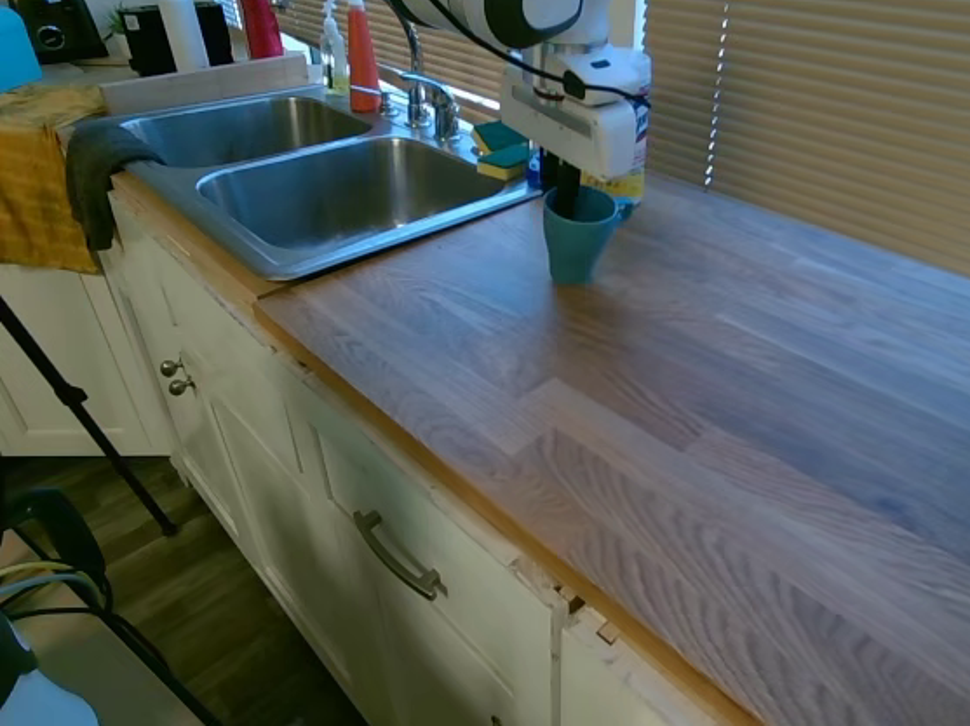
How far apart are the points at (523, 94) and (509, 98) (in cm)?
2.7
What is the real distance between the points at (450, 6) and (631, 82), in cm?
18.1
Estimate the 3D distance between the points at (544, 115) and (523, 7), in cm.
17.7
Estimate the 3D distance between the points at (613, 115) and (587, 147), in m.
0.047
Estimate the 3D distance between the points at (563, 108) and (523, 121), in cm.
7.8
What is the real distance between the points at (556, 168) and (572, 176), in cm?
2.0
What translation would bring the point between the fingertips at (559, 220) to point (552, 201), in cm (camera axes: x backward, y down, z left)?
2.2, -1.9, 0.8
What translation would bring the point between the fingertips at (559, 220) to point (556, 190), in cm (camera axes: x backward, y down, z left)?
3.6, -2.9, 0.4
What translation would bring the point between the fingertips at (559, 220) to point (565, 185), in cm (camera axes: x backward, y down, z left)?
5.0, -3.2, -0.6
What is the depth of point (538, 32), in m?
0.578
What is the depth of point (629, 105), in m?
0.663
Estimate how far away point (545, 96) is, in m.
0.693
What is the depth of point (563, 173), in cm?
74.9
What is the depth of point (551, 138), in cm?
73.3
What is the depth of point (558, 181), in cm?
76.4
